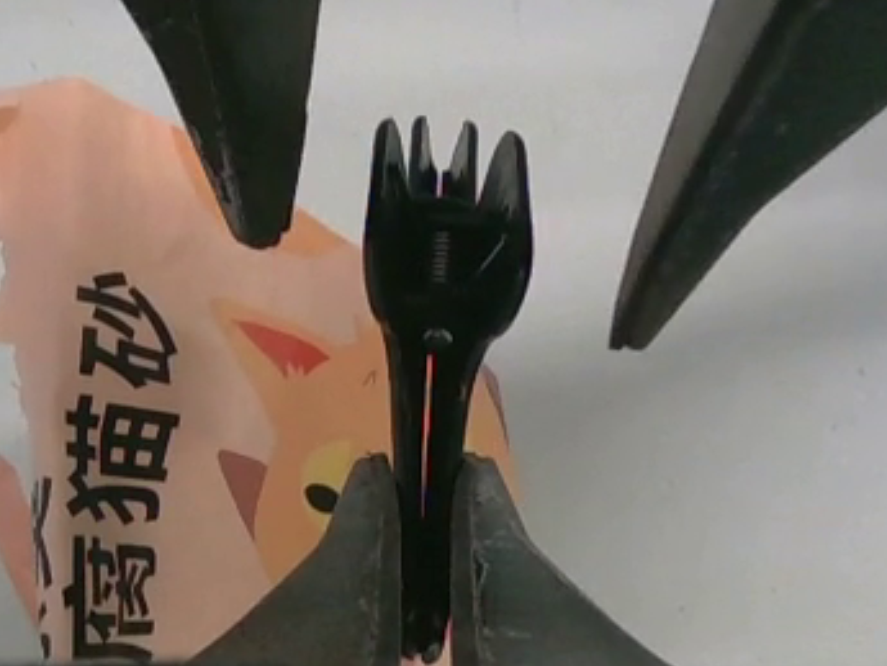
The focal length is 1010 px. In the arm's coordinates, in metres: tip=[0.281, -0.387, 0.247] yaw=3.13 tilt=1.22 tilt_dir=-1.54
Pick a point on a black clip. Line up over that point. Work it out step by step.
Black clip: pixel (443, 240)
Going straight down, the gripper lands at: (438, 469)
Error right in the picture ≈ 0.004 m
Error up in the picture ≈ 0.027 m
Picture right, in the arm's axes = (cos(yaw), sin(yaw)) = (cos(3.13), sin(3.13)) = (-1.000, 0.012)
Picture up, in the arm's axes = (-sin(yaw), cos(yaw)) = (-0.012, -1.000)
Move = error right × picture right + error up × picture up = 0.004 × (-1.000, 0.012) + 0.027 × (-0.012, -1.000) = (-0.004, -0.027) m
Goal = tip + move = (0.281, -0.387) + (-0.004, -0.027) = (0.277, -0.414) m
Distance to move = √((-0.004)² + (-0.027)²) = 0.027 m
Already lined up (within 0.02 m)? 0.027 ≥ 0.02, so no
